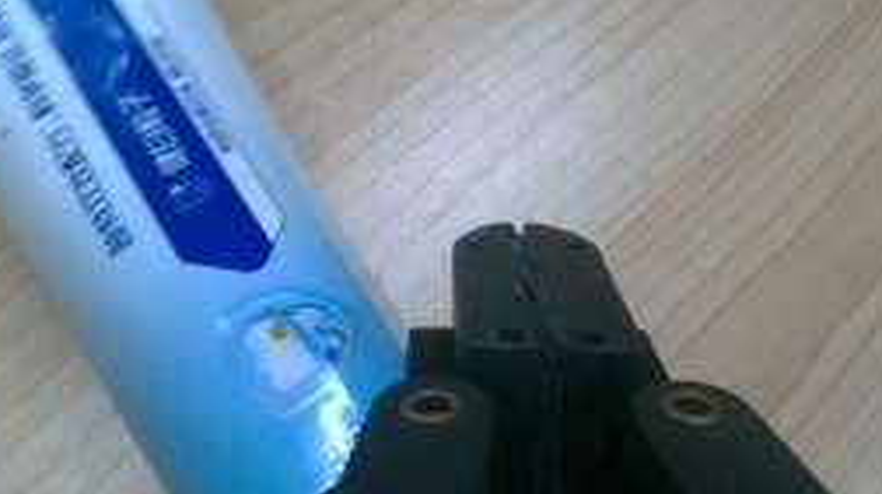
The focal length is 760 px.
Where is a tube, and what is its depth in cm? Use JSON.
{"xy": [103, 159], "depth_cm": 10.0}
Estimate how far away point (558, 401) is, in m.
0.082
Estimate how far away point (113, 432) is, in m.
0.117
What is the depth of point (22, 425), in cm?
11.5
